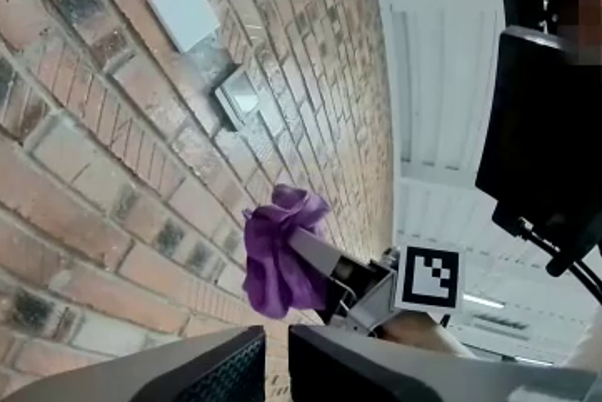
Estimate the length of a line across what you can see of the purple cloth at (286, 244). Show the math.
Actual span ~ 15.5 cm
Endpoints: (285, 314), (288, 186)
Span in pixels = sqrt((288 - 285)**2 + (314 - 186)**2) = 128 px
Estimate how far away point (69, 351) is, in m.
0.259
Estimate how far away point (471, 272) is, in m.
2.736
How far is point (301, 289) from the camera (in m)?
0.269
